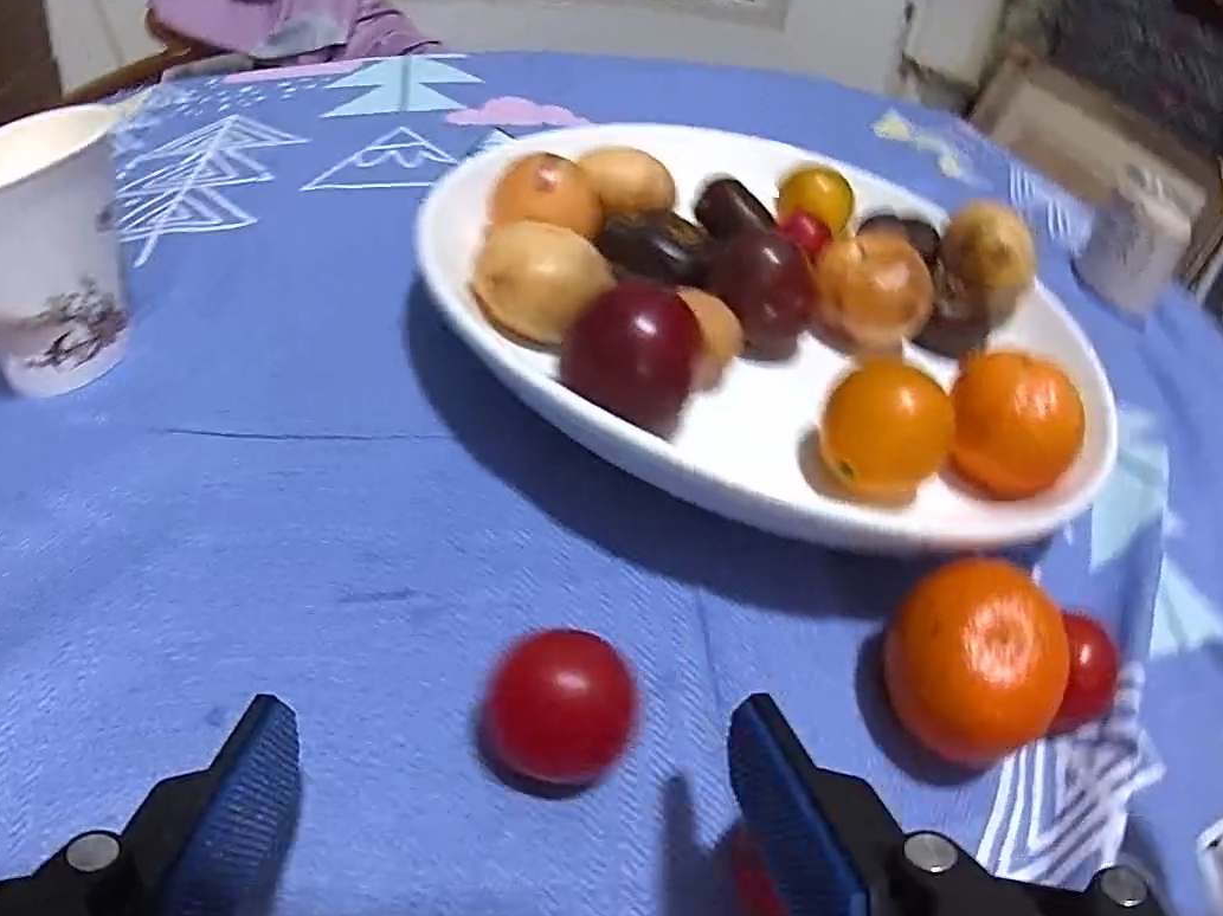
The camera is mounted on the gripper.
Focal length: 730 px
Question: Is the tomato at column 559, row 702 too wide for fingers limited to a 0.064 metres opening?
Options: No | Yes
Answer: No

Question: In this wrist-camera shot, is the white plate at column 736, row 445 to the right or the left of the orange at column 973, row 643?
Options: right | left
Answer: left

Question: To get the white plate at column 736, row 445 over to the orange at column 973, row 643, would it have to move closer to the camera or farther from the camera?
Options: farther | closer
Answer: closer

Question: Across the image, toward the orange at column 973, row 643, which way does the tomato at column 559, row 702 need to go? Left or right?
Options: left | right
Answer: right

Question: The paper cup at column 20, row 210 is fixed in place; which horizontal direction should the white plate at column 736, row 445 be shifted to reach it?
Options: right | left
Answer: left

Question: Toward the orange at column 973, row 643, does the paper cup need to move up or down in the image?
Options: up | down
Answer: down

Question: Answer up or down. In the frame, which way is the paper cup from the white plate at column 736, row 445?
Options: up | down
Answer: up

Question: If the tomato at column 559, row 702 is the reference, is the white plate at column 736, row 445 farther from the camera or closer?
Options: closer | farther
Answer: farther

